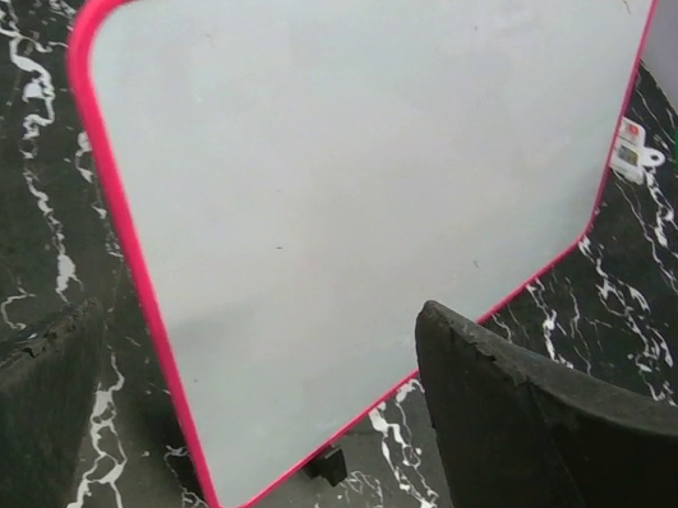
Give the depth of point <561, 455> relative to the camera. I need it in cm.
I'd say 7.9 cm.
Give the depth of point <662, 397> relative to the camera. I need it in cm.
I'd say 53.4 cm.
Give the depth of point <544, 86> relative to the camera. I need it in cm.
I'd say 36.2 cm.
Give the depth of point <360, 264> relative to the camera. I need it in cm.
I'd say 30.2 cm.
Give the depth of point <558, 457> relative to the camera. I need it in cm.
I'd say 8.0 cm.
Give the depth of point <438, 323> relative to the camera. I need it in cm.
I'd say 13.0 cm.
